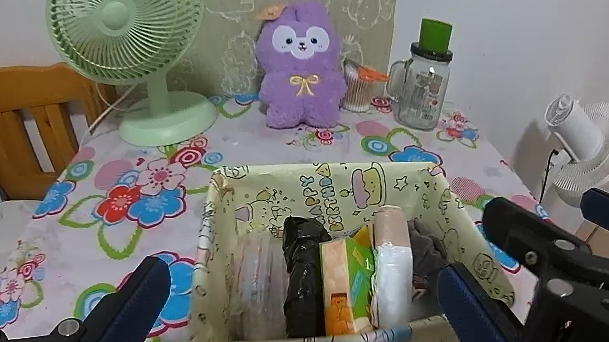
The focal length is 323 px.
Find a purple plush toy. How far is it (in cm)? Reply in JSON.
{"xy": [301, 71], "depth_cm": 47.6}
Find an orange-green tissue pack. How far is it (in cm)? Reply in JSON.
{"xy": [343, 289], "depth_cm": 18.7}
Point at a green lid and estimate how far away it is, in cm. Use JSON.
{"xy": [436, 36], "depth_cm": 44.3}
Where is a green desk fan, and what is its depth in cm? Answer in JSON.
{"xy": [124, 32], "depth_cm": 31.2}
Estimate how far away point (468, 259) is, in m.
0.208
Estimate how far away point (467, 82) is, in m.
0.638
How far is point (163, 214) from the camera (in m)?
0.343
